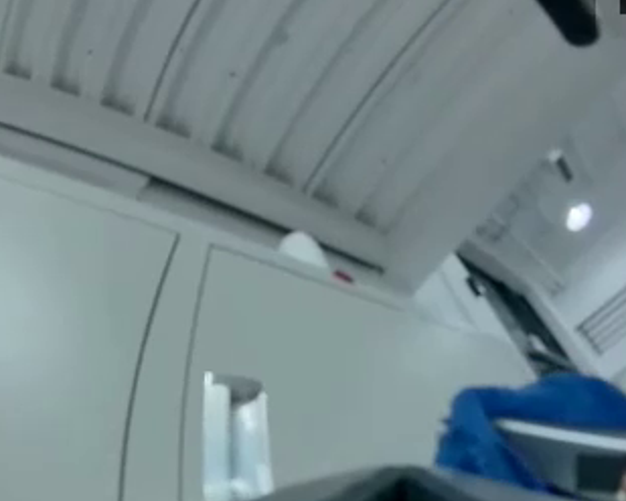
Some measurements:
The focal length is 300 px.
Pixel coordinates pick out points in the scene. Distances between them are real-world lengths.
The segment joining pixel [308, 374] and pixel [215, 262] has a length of 13.8 cm.
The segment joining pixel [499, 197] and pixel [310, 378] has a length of 133.1 cm.
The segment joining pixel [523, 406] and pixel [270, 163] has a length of 138.3 cm.
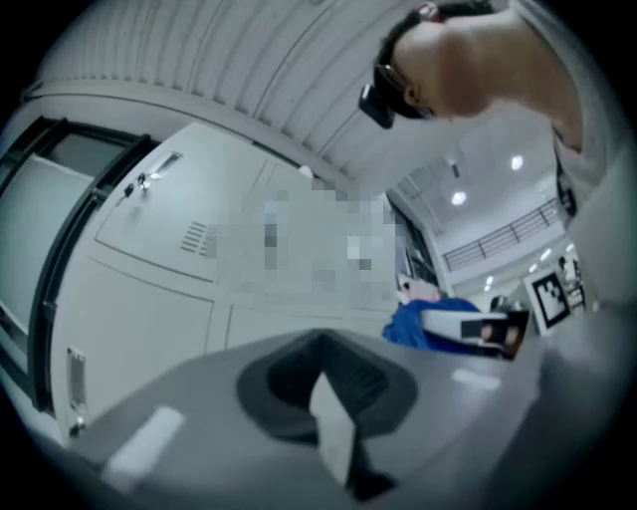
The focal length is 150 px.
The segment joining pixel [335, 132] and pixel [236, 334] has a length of 163.2 cm.
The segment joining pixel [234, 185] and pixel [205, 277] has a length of 22.9 cm.
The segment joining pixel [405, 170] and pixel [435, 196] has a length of 385.4 cm.
